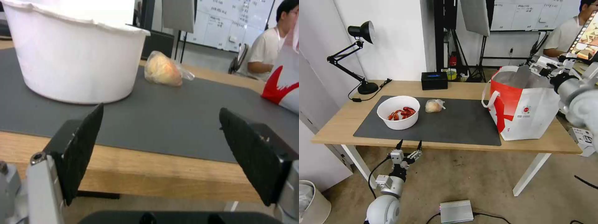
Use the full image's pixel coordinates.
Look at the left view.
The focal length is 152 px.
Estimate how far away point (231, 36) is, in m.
3.02
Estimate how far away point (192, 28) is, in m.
1.76
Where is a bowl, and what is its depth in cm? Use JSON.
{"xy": [78, 59], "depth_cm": 19.0}
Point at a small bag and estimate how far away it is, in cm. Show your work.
Pixel: (163, 73)
Endpoints: (146, 61), (182, 83)
Size in the image = √((182 − 146)² + (83 − 61)²) = 42 px
Actual size ≈ 10.6 cm
Depth = focal length × actual size / size in the image = 152 × 10.6 / 42 = 38.4 cm
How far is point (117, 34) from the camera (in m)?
0.20
